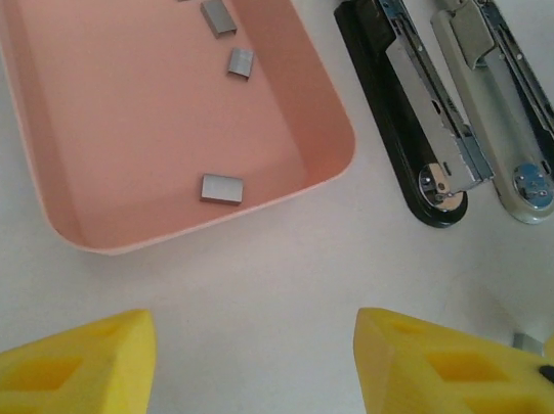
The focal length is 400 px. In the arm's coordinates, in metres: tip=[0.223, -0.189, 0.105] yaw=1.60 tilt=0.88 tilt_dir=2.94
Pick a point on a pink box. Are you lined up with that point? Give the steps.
Pink box: pixel (145, 119)
Where the gripper would land if lowered straight down: (199, 339)
Error right in the picture ≈ -0.032 m
Error up in the picture ≈ 0.105 m
Picture right, in the arm's axes = (cos(yaw), sin(yaw)) = (cos(1.60), sin(1.60)) = (-0.029, 1.000)
Picture up, in the arm's axes = (-sin(yaw), cos(yaw)) = (-1.000, -0.029)
Move = error right * picture right + error up * picture up = -0.032 * (-0.029, 1.000) + 0.105 * (-1.000, -0.029) = (-0.104, -0.035) m
Goal = tip + move = (0.223, -0.189) + (-0.104, -0.035) = (0.119, -0.224) m
Distance to move = sqrt((-0.104)^2 + (-0.035)^2) = 0.110 m
Lined up (within 0.02 m)? 0.110 >= 0.02, so no
